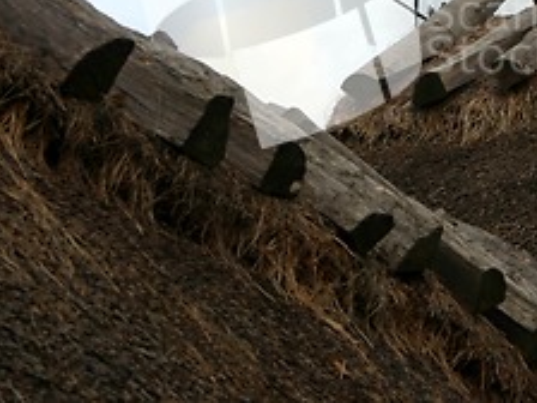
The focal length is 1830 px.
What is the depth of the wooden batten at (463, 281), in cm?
567.6
